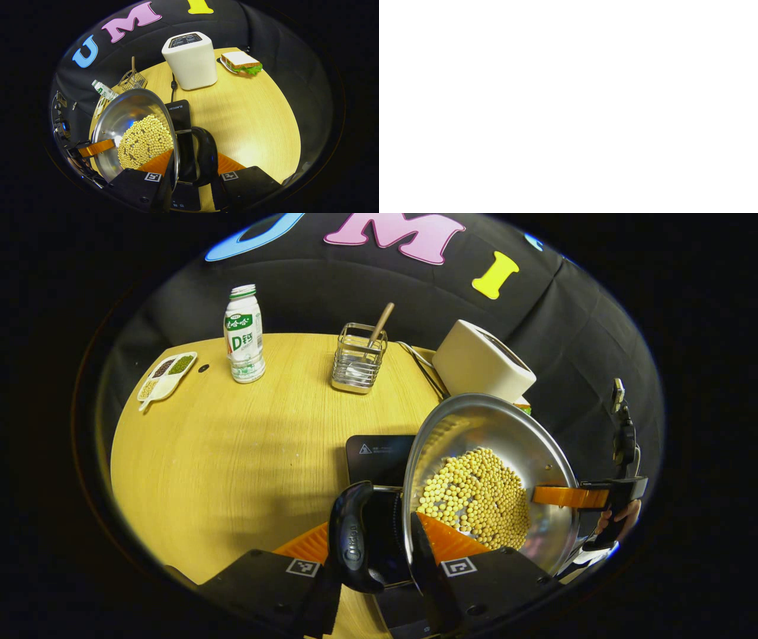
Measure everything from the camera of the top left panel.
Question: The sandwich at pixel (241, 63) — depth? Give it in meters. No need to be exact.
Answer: Somewhere near 0.23 meters.

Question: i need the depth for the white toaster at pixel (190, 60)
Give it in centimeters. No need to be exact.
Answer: Close to 19 centimeters.

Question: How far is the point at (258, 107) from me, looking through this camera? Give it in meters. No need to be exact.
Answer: Somewhere near 0.20 meters.

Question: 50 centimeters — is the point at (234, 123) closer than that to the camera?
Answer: Yes.

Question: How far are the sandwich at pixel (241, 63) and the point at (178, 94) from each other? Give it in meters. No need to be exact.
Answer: Best guess: 0.24 meters.

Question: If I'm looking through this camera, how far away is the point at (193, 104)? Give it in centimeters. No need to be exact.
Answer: I'd estimate 27 centimeters.

